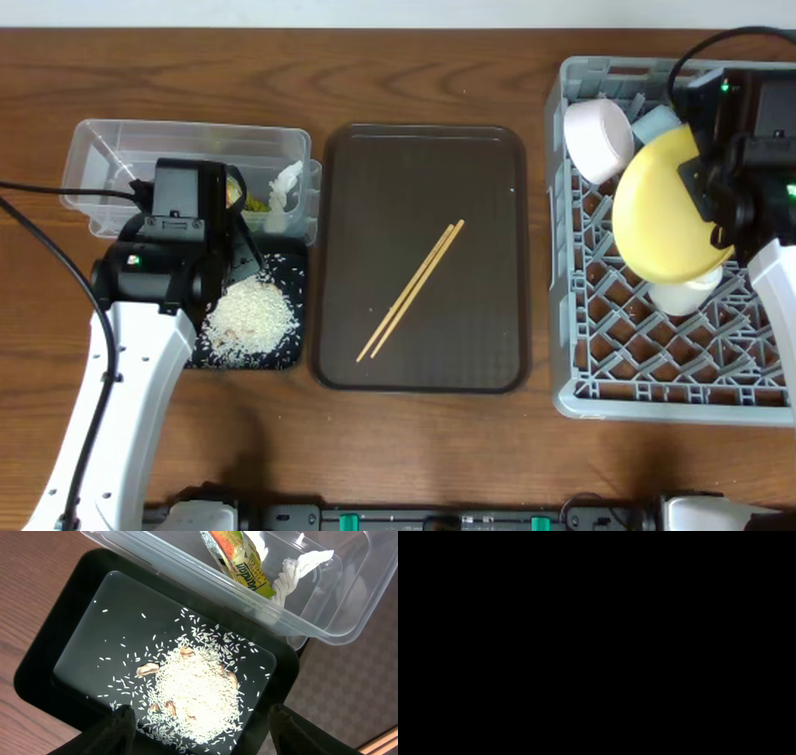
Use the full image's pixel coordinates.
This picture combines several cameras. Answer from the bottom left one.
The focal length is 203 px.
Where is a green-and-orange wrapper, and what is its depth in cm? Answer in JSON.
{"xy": [239, 562], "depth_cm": 23.9}
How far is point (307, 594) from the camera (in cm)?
26.2
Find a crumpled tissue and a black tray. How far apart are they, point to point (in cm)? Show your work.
Crumpled tissue: at (295, 568), depth ~ 23.8 cm
Black tray: at (56, 637), depth ~ 24.0 cm
Offset in the image plane ~ 29.7 cm
Depth offset = 24.0 - 23.8 = 0.2 cm
Straight-line distance = sqrt(offset in the image plane**2 + depth offset**2) = sqrt(29.7**2 + 0.2**2) = 29.7 cm
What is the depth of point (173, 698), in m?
0.253
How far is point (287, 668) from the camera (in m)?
0.240
